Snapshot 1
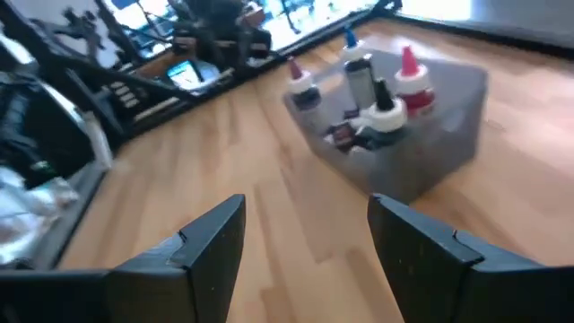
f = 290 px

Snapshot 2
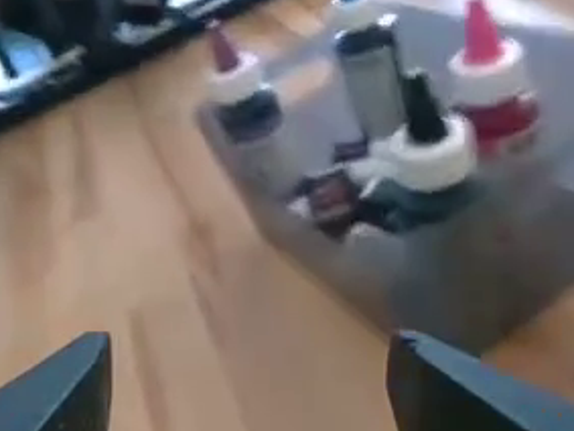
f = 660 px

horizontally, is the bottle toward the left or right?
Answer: right
